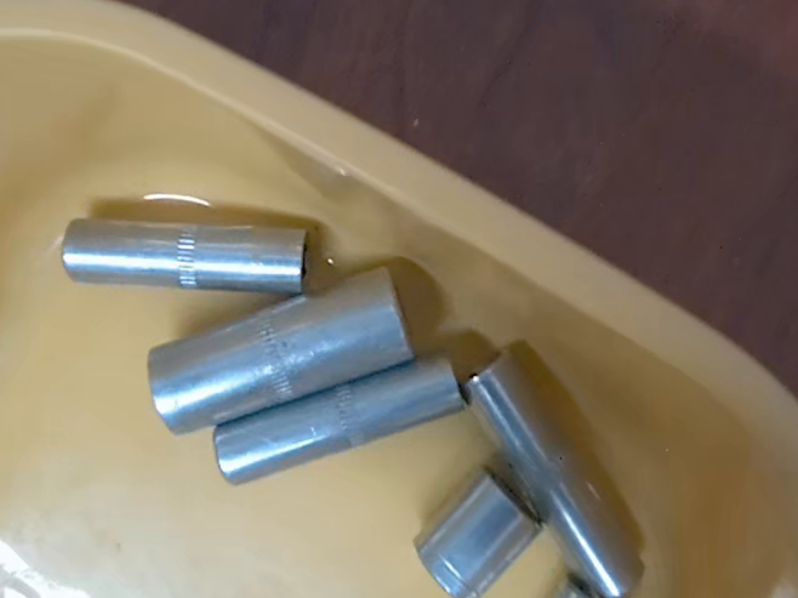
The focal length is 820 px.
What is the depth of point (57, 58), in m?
0.109
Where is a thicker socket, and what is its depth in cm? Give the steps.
Location: (314, 341)
Opposite edges: (151, 397), (401, 313)
Size in the image = √((401 − 151)² + (397 − 313)²) = 264 px
Actual size ≈ 4.8 cm
Distance = focal length × actual size ÷ size in the image = 820 × 4.8 ÷ 264 = 14.9 cm
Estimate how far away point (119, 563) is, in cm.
16.5
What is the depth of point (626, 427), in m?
0.150
